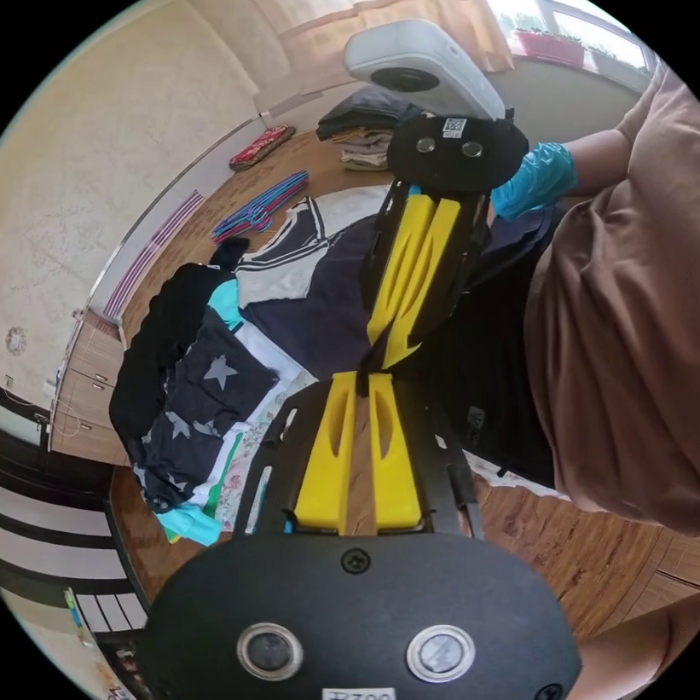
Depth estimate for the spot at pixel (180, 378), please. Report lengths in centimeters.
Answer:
approx. 49.0 centimeters
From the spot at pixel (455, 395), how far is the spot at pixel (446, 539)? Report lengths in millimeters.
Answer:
approx. 256 millimeters
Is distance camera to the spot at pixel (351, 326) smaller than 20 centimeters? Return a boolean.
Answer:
false
